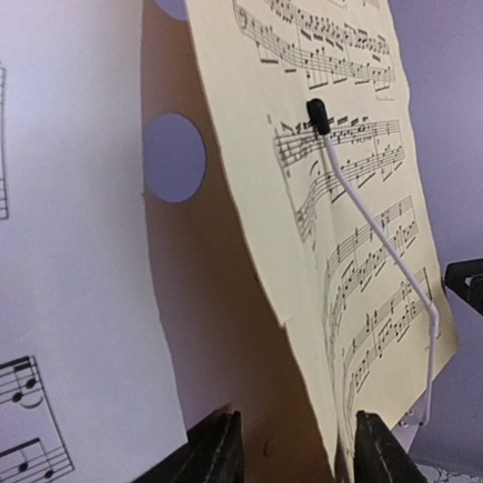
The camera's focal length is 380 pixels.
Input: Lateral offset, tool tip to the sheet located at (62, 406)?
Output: Left 4.3 cm.
